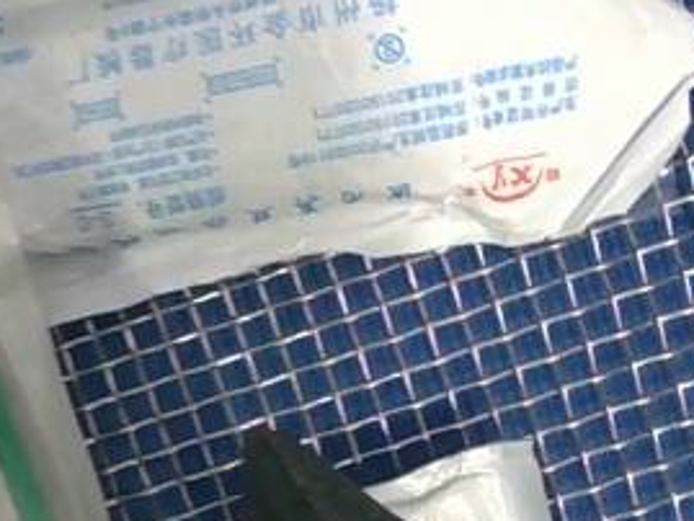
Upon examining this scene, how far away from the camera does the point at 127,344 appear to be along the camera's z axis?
0.518 feet

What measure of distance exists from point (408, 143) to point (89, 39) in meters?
0.043

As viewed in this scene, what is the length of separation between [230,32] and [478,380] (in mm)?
61

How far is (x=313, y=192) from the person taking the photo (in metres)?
0.147

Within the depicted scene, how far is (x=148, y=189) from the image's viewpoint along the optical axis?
14.5 cm

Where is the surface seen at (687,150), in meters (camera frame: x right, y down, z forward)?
(0.044, -0.015, 0.165)

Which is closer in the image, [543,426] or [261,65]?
[261,65]

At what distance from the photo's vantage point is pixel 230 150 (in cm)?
14.5

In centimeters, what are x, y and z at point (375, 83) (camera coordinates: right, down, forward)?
(0.3, -2.2, 14.5)

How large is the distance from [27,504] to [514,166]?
79 millimetres

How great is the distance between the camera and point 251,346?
0.161 m

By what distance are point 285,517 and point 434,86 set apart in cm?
6.1

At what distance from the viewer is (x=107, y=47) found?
14.1 centimetres

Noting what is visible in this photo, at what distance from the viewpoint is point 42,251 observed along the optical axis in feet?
0.482

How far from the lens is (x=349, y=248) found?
15.2 centimetres

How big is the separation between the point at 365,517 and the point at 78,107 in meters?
0.067

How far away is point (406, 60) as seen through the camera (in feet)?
0.477

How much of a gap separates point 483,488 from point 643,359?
0.097 ft

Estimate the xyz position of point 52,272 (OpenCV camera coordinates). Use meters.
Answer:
(-0.040, 0.001, 0.148)
